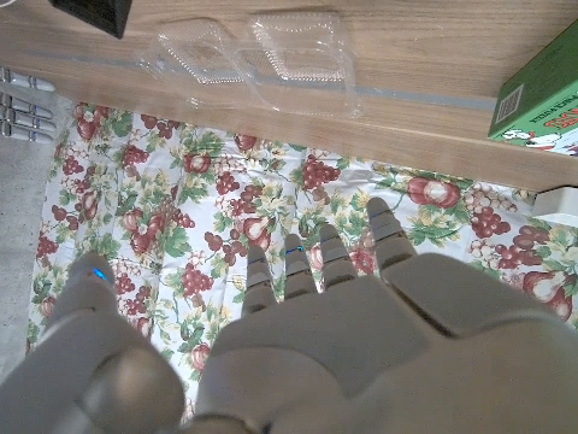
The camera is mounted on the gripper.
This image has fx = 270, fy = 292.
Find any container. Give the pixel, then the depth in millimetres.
x=305, y=51, 326 millimetres
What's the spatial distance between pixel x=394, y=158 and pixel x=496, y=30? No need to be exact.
~346 millimetres.
